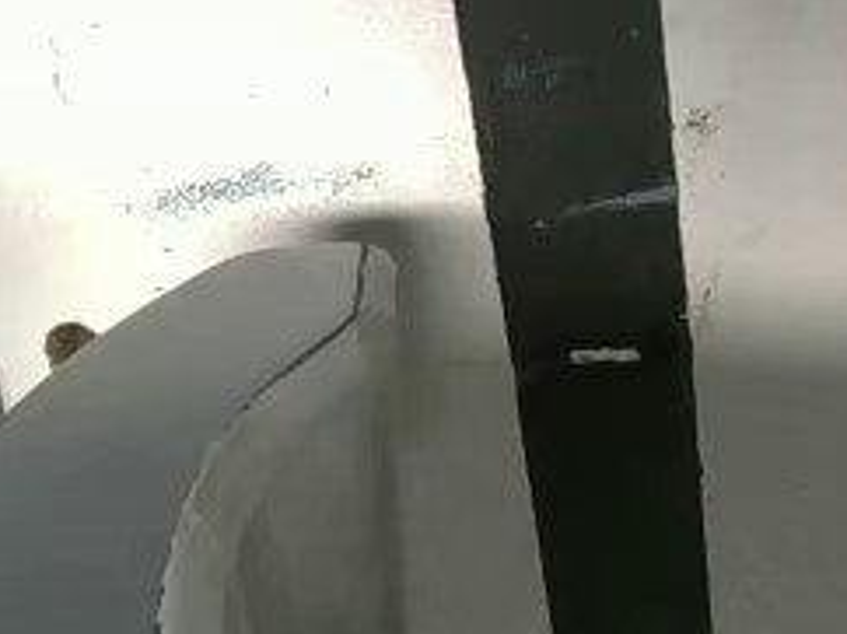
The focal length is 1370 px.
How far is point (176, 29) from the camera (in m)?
0.14
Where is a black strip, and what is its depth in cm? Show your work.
Location: (572, 176)
Edges: (483, 176), (671, 153)
Size in the image = sqrt((671 - 483)^2 + (176 - 153)^2) = 189 px
Physical size ≈ 1.9 cm
Depth = focal length * physical size / size in the image = 1370 * 1.9 / 189 = 13.8 cm
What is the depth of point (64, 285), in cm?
16.1
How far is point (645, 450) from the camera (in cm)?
15.9
